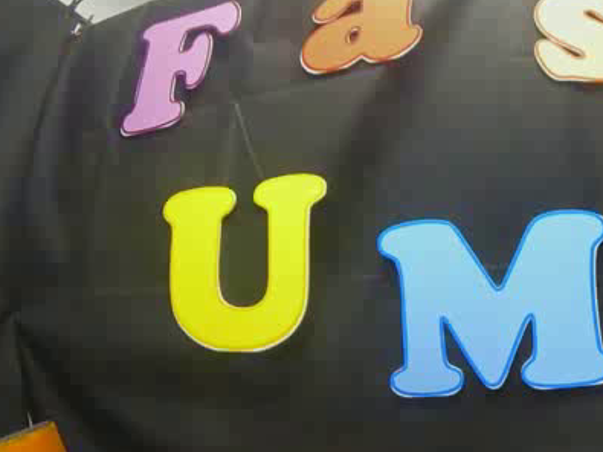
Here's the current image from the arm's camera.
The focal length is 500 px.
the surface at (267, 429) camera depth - 30.8 in
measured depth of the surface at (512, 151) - 27.3 in
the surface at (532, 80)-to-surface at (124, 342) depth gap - 8.7 in
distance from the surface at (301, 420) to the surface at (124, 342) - 16.0 in
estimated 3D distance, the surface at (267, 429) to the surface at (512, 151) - 25.8 in
